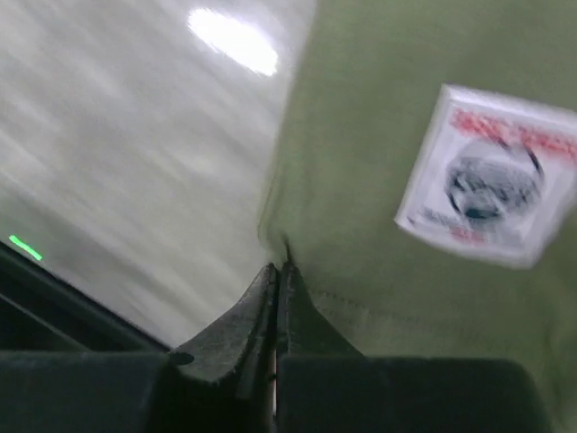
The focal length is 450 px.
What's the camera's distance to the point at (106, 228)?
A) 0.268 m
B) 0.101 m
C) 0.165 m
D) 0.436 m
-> C)
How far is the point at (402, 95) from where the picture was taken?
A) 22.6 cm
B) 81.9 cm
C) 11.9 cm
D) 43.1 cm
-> C)
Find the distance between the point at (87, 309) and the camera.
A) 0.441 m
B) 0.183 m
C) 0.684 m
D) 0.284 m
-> B)
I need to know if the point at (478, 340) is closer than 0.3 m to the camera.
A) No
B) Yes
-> B)
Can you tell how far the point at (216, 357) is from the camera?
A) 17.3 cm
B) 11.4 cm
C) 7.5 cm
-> C)
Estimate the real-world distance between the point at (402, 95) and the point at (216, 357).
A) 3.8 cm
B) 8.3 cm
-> B)
